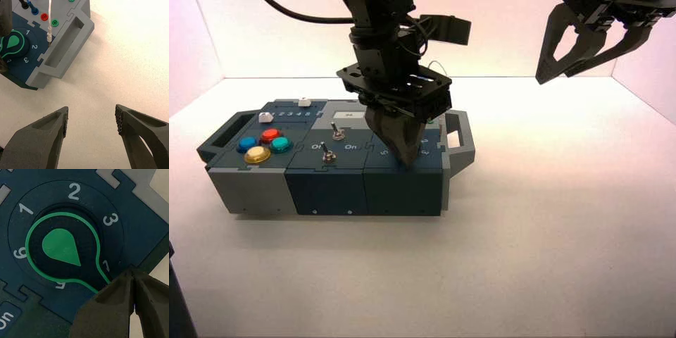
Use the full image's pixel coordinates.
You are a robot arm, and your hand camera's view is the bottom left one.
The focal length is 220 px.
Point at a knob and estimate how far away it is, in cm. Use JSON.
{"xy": [61, 248], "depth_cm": 12.5}
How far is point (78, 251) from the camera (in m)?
0.127
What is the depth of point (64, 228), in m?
0.122
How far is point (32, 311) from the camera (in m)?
0.157
